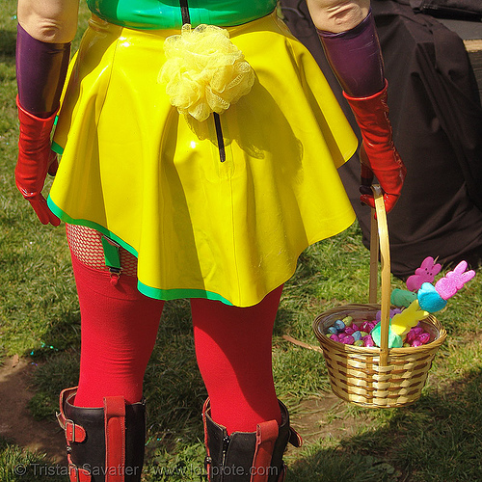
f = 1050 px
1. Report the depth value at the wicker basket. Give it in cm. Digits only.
199
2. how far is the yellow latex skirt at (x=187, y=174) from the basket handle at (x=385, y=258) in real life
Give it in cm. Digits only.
43
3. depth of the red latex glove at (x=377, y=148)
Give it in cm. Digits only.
187
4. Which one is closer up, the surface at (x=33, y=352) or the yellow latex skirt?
yellow latex skirt
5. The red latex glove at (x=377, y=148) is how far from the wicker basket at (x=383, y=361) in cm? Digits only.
41
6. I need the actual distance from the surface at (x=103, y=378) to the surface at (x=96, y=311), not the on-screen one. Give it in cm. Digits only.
14
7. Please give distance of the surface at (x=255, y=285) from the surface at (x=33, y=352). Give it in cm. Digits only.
129
